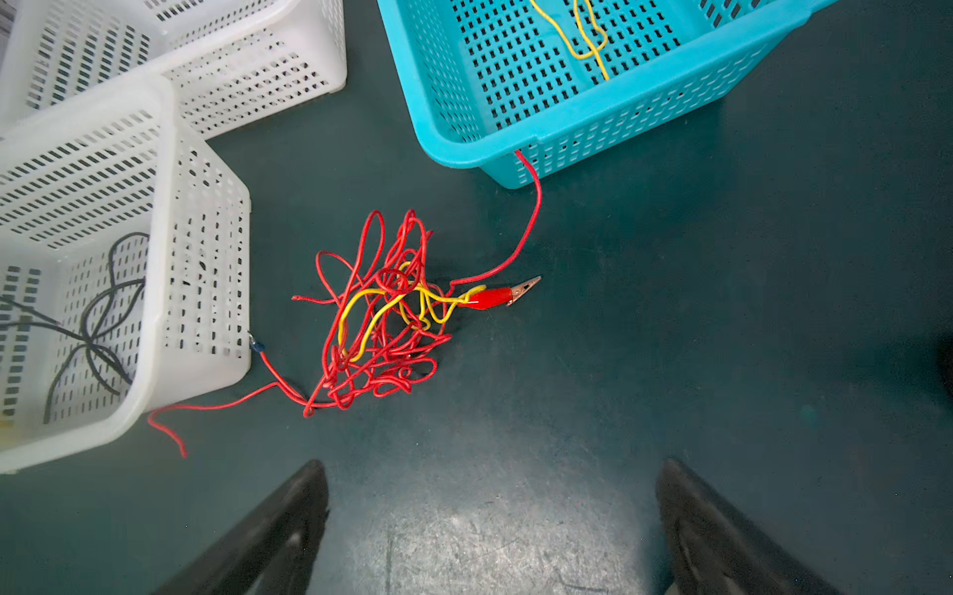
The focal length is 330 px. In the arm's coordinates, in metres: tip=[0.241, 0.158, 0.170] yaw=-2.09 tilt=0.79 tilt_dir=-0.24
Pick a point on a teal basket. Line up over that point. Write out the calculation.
Teal basket: pixel (501, 93)
Going straight down, the gripper lands at: (547, 425)
Gap right in the picture ≈ -0.027 m
Gap up in the picture ≈ 0.270 m
Picture right, in the arm's axes = (cos(yaw), sin(yaw)) = (cos(-2.09), sin(-2.09)) = (-0.496, -0.868)
Picture up, in the arm's axes = (-sin(yaw), cos(yaw)) = (0.868, -0.496)
Move = gap right * picture right + gap up * picture up = -0.027 * (-0.496, -0.868) + 0.270 * (0.868, -0.496) = (0.248, -0.110) m
Target = tip + move = (0.241, 0.158) + (0.248, -0.110) = (0.489, 0.048) m
Distance to move = sqrt(0.248^2 + (-0.110)^2) = 0.271 m
Lined up to begin with (within 0.02 m)? 0.271 >= 0.02, so no
